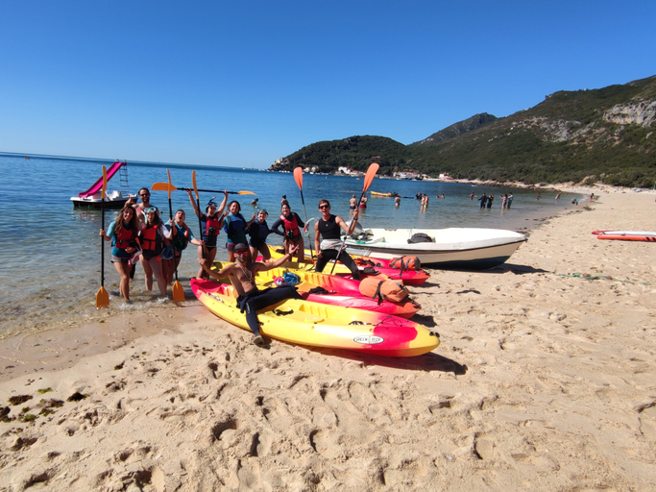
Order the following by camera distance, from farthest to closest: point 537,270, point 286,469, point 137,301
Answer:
point 537,270 > point 137,301 > point 286,469

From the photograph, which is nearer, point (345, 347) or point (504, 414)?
point (504, 414)

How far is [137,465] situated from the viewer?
2.79 metres

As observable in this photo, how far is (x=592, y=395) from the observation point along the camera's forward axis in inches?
146

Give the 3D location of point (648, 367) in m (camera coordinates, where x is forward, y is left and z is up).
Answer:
(4.19, -3.69, -1.40)

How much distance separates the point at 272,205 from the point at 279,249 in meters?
19.0

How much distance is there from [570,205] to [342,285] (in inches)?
1520

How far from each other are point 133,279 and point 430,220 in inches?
746

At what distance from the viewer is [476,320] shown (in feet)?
18.9

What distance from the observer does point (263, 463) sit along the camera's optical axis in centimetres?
286

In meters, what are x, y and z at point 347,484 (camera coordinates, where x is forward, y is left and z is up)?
(2.68, -0.14, -1.78)

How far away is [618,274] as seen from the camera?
846 centimetres

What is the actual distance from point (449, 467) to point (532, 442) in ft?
2.73

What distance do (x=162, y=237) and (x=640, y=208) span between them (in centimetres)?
3569

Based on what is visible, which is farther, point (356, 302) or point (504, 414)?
point (356, 302)

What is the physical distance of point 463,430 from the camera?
327 centimetres

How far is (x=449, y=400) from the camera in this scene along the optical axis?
3.71 metres

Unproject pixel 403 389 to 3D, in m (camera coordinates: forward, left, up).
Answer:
(3.94, -0.83, -1.57)

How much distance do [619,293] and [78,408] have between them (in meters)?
8.81

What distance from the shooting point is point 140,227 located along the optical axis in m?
6.15

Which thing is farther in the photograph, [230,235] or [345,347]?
[230,235]

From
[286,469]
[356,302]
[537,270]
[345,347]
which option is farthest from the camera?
[537,270]

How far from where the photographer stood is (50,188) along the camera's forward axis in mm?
27999
